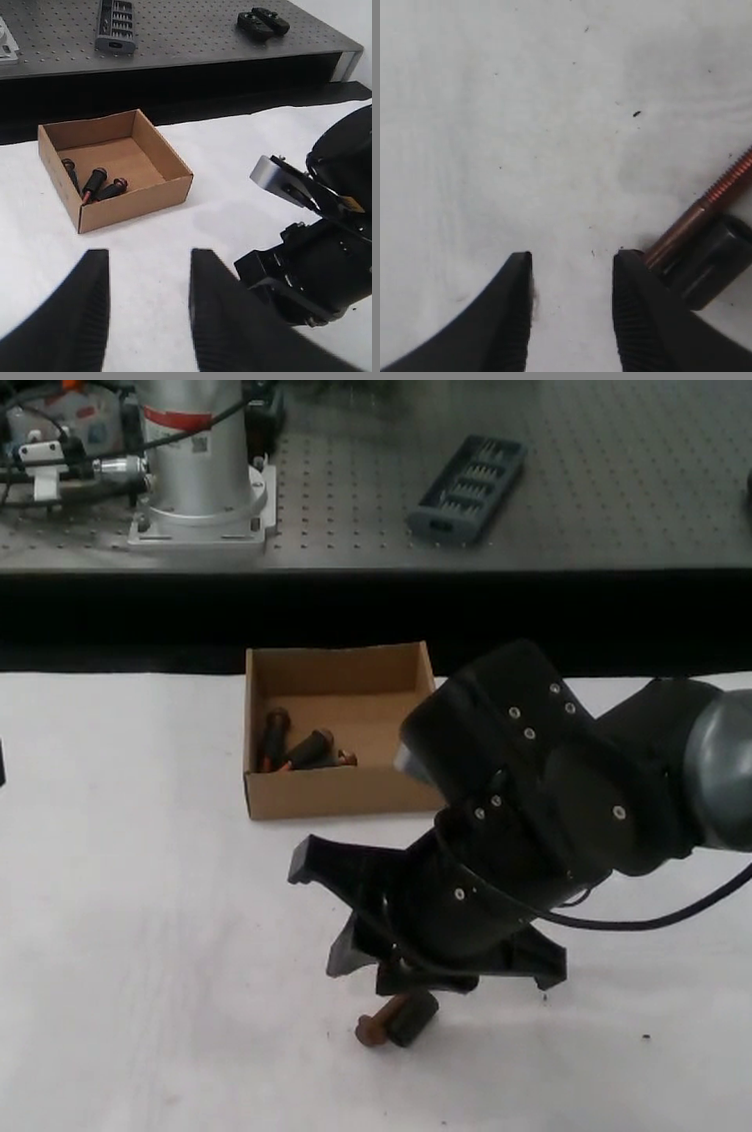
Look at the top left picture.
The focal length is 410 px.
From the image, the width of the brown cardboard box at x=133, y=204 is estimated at sixteen centimetres.
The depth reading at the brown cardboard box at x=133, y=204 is forty-eight centimetres.
